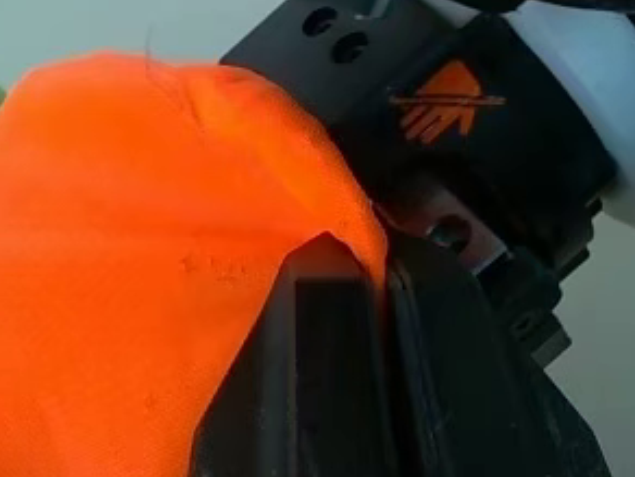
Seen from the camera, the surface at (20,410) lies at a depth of 0.100 m.
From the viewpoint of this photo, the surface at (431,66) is 0.112 m away.
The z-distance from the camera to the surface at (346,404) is 0.068 m.
